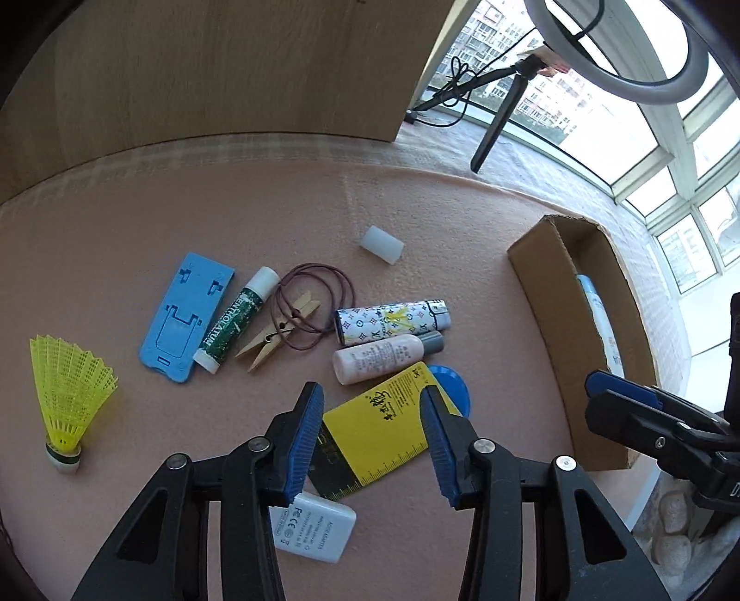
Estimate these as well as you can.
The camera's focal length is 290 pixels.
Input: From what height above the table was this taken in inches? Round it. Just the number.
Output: 7
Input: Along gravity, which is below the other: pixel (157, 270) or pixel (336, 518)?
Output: pixel (157, 270)
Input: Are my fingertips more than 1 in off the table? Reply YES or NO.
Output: YES
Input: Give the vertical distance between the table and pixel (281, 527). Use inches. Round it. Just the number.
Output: 1
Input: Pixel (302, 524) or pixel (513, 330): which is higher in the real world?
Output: pixel (302, 524)
